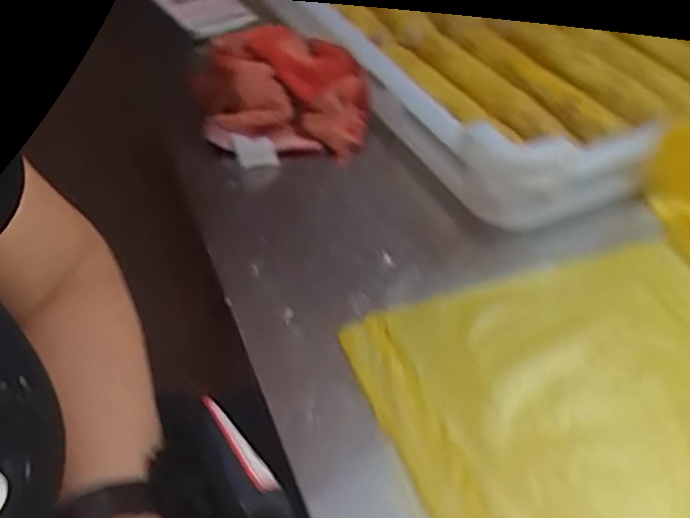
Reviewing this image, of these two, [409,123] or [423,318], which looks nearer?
[423,318]

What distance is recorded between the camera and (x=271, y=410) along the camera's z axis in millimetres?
423

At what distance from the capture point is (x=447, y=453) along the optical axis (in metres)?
0.393

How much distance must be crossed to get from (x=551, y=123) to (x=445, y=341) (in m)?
0.207

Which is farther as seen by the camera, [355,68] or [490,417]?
[355,68]

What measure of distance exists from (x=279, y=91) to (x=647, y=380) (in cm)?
34.3

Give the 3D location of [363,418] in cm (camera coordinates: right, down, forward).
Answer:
(1.1, 9.2, 41.4)

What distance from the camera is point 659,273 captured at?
486 millimetres

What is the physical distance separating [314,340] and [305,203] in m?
0.125

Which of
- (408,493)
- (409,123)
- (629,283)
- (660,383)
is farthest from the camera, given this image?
(409,123)

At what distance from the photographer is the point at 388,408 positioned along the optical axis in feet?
1.363

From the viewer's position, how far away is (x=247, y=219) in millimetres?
526

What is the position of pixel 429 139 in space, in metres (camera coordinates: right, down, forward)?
(0.063, -0.089, 0.536)

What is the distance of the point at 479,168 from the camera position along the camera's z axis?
1.629 ft

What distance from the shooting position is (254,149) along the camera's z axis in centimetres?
57.0

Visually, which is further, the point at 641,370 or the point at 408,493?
the point at 641,370

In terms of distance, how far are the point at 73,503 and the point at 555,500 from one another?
0.788ft

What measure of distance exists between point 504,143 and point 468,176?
0.146ft

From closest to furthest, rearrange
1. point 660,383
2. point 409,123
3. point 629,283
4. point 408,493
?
point 408,493, point 660,383, point 629,283, point 409,123

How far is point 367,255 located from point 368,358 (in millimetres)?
89

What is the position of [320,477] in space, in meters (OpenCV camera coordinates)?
(-0.013, 0.120, 0.392)

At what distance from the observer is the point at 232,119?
566 millimetres

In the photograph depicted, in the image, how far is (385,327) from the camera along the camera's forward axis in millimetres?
456
